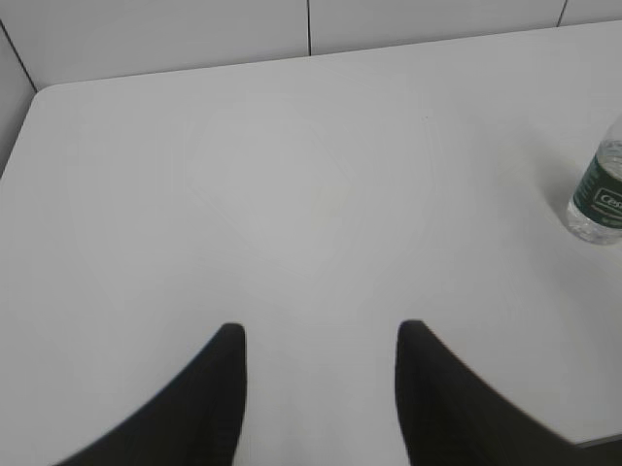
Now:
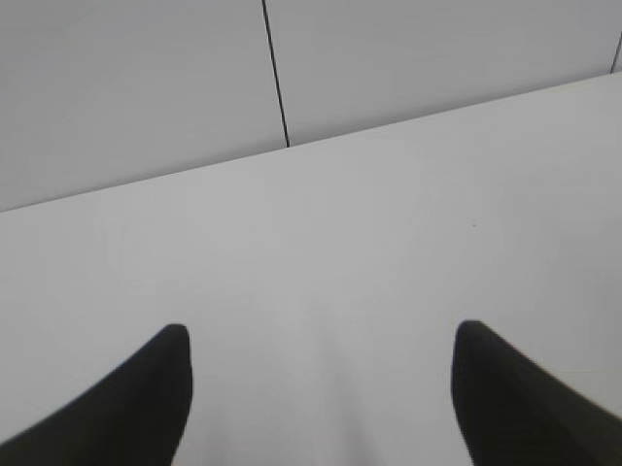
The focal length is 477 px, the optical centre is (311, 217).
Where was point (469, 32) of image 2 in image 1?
out of view
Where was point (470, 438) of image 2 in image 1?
on the gripper
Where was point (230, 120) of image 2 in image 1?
[271, 27]
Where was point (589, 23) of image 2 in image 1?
out of view
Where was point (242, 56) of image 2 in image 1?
out of view
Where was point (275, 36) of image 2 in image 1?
out of view
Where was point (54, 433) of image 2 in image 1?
on the gripper
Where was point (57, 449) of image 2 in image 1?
on the gripper
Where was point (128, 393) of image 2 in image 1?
on the gripper
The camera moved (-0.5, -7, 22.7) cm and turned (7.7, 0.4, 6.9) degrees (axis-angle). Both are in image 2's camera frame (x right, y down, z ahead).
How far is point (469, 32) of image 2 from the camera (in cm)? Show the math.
In image 1: out of view, so can't triangulate
Estimated depth ≈ 49.7 cm
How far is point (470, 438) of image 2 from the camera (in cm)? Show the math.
In image 1: it moves with the camera, so can't triangulate
Estimated depth ≈ 10.8 cm
